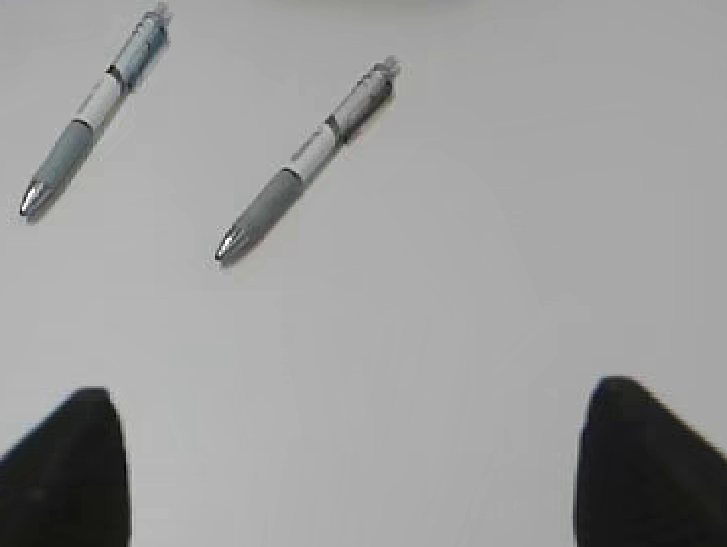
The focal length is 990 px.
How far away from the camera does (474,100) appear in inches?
19.13

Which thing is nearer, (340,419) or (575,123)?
(340,419)

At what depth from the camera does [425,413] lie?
382mm

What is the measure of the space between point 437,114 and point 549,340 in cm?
13.5

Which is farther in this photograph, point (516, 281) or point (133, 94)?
point (133, 94)

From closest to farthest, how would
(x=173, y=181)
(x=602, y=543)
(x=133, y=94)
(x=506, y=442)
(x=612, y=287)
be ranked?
(x=602, y=543)
(x=506, y=442)
(x=612, y=287)
(x=173, y=181)
(x=133, y=94)

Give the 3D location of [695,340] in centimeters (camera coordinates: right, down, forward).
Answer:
(13.4, 2.7, 40.4)

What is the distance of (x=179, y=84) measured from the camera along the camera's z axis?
49.0cm

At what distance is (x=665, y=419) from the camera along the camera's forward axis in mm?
107

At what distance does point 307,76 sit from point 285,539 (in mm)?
238

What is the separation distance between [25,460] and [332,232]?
33.9 cm

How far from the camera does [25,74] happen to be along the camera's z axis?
0.493 m

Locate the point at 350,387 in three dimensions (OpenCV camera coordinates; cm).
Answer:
(-0.5, 4.4, 38.9)

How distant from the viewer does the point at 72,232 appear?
0.434 meters

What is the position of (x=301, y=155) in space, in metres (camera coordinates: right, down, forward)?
(-0.028, -0.053, 0.450)

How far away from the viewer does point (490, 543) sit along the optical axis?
0.352 m

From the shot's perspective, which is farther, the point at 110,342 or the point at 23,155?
the point at 23,155

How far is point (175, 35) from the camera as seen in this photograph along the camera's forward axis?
512 mm

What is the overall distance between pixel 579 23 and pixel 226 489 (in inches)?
12.13

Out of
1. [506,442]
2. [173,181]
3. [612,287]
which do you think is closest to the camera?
[506,442]

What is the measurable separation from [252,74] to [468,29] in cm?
11.5

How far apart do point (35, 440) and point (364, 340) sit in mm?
301

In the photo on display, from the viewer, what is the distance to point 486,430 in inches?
14.91
